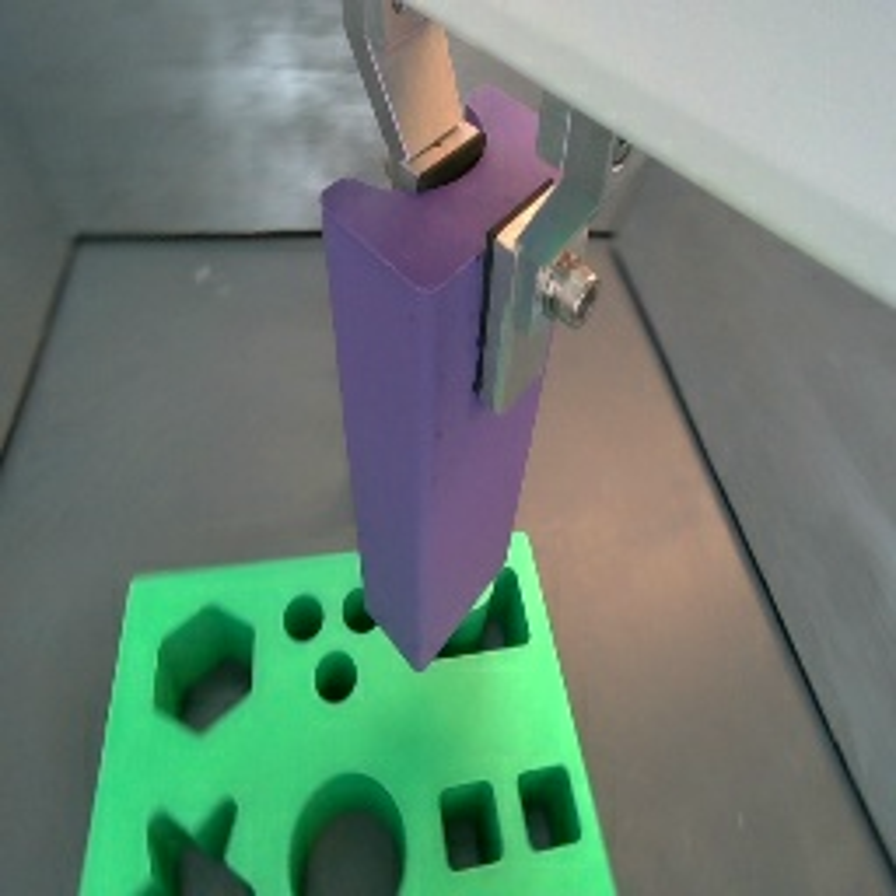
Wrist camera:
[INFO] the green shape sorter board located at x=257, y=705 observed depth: 275 millimeters
